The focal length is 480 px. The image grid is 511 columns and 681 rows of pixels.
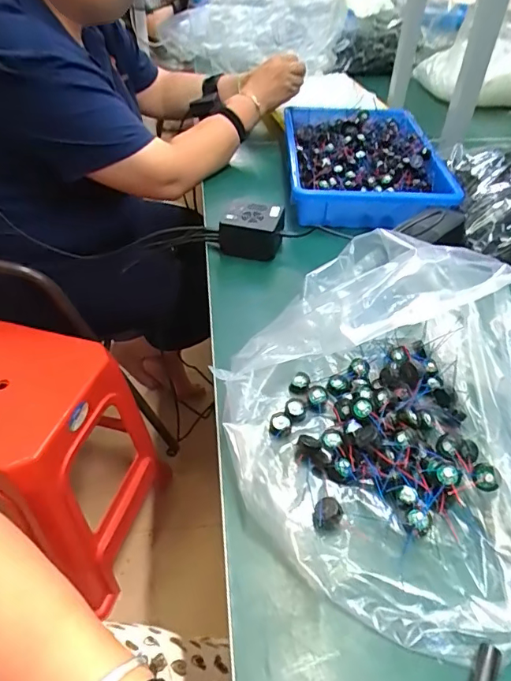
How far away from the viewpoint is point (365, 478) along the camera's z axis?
1.333ft

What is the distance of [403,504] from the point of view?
15.52 inches

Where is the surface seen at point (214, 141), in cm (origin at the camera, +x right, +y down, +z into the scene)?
(-7.0, -34.5, 83.1)

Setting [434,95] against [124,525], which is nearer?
[124,525]

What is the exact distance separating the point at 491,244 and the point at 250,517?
481 millimetres

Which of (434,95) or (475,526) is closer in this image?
(475,526)

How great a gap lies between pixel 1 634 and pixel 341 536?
23.6 centimetres

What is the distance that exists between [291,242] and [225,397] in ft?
1.13

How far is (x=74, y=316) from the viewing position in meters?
0.96

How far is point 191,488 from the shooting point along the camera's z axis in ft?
4.04

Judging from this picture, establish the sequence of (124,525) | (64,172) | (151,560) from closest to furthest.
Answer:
(64,172) → (124,525) → (151,560)

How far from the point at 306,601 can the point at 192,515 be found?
0.89 m

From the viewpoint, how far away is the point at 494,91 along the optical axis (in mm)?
1110

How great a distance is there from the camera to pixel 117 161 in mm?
827

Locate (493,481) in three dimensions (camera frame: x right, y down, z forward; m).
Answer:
(0.188, 0.111, 0.379)

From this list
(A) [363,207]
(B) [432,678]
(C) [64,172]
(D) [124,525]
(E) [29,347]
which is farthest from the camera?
(D) [124,525]

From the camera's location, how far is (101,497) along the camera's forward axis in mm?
1420

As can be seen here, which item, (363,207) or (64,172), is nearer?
(363,207)

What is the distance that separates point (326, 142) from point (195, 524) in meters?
0.90

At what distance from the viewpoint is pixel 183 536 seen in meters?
1.15

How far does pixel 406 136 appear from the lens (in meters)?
0.85

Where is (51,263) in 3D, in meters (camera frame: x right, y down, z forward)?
(-0.394, -0.148, 0.926)

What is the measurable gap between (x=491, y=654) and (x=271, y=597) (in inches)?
5.81
